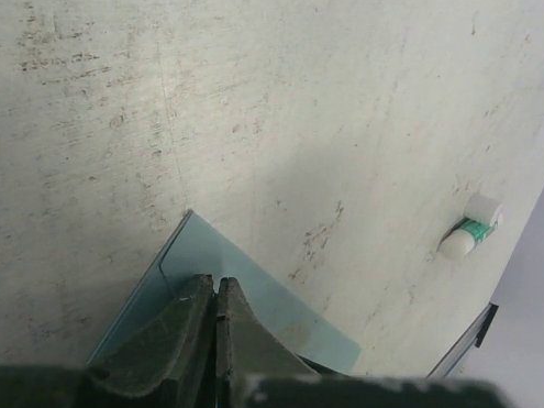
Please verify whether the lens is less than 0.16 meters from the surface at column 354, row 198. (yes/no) No.
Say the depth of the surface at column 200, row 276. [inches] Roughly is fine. 6 inches.
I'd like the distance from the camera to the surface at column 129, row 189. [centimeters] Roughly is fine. 11 centimeters.
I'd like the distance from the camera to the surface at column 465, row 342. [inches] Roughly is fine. 29 inches.
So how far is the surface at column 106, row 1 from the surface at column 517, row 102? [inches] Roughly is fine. 13 inches.
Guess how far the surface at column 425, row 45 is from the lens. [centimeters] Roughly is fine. 20 centimeters.
